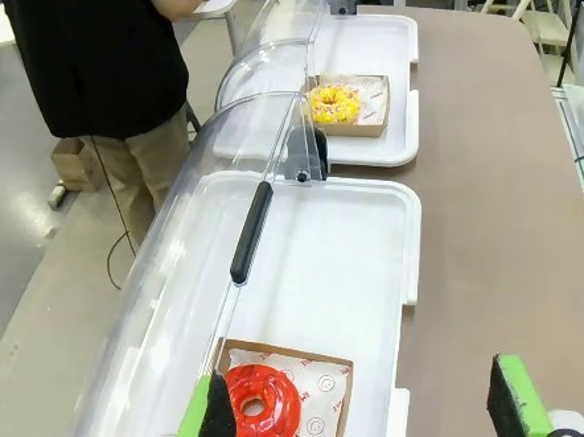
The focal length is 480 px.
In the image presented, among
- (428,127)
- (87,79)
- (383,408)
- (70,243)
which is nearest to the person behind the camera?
(383,408)

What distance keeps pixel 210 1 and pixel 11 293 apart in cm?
141.0

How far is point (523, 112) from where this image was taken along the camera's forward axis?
72.7 centimetres

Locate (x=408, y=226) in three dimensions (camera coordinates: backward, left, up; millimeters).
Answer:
(-568, -141, -9)

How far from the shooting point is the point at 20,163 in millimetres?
2287

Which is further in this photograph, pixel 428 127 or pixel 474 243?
pixel 428 127

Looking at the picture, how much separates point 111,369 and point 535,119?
718 millimetres

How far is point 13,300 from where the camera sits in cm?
170.6

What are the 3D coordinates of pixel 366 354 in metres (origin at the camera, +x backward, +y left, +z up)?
(-0.488, -0.078, -0.144)

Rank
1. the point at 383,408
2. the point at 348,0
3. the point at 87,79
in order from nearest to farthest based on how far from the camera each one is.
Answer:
the point at 383,408 < the point at 87,79 < the point at 348,0

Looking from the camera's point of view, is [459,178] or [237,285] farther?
[459,178]

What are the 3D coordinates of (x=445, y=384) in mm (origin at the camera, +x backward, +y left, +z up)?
(-460, -159, -173)

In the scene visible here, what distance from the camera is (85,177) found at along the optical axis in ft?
6.545

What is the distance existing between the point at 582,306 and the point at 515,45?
2.020ft

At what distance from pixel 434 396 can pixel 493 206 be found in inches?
11.09

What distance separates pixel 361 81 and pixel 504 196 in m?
0.314

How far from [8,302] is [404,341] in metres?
1.776

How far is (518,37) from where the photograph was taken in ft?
2.941

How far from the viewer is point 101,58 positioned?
77.6 cm

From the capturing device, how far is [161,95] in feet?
2.867

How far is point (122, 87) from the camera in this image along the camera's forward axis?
82.7 cm

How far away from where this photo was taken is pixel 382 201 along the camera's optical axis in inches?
24.17

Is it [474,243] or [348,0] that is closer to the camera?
[474,243]
